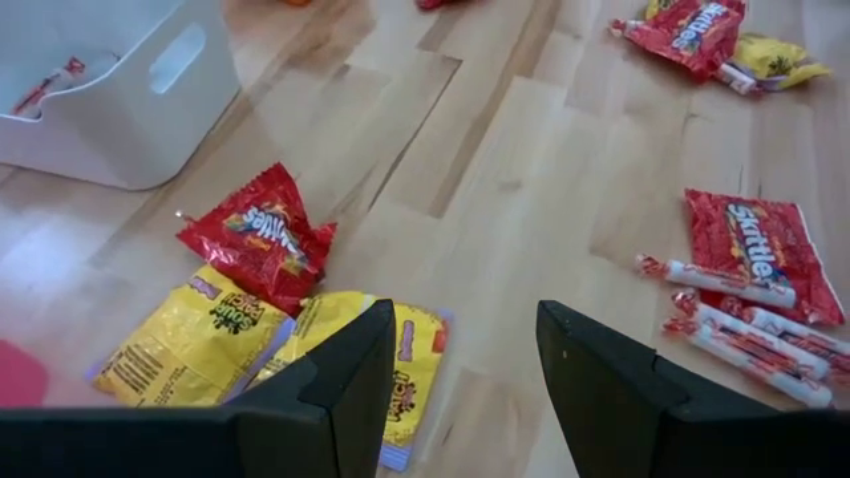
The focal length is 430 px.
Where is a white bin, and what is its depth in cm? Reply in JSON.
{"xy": [120, 130], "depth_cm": 23.2}
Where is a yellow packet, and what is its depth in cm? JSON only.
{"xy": [183, 364], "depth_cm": 19.6}
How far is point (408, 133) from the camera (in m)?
0.30
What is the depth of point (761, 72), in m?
0.33
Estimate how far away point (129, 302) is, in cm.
23.2
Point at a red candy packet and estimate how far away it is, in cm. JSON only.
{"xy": [255, 239], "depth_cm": 23.5}
